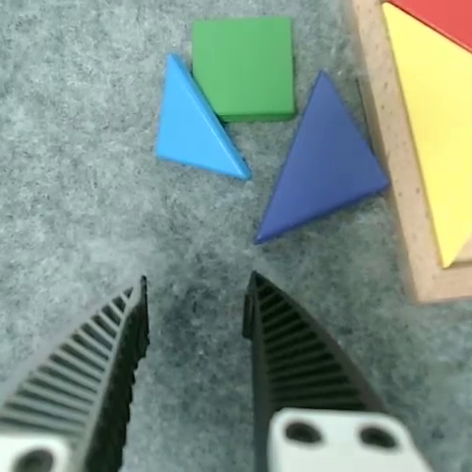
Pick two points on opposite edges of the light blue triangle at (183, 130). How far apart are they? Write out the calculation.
Physical size: about 2.4 cm
Edge pixels: (155, 148), (213, 113)
Size in the image = sqrt((213 - 155)^2 + (148 - 113)^2) = 68 px
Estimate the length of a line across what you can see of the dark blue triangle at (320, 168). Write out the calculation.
Physical size: about 3.3 cm
Edge pixels: (287, 156), (381, 192)
Size in the image = sqrt((381 - 287)^2 + (192 - 156)^2) = 101 px
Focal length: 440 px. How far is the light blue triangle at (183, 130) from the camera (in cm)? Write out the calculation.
Depth = focal length * physical size / size in the image = 440 * 2.4 / 68 = 15.5 cm
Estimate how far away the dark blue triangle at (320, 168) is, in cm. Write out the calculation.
Depth = focal length * physical size / size in the image = 440 * 3.3 / 101 = 14.4 cm
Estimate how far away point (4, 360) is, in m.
0.151
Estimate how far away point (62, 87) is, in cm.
17.1
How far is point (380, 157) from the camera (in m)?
0.153
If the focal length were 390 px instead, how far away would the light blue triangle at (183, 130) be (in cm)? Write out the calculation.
Depth = focal length * physical size / size in the image = 390 * 2.4 / 68 = 13.8 cm
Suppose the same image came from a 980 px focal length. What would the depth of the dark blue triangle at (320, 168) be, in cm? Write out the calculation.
Depth = focal length * physical size / size in the image = 980 * 3.3 / 101 = 32.0 cm
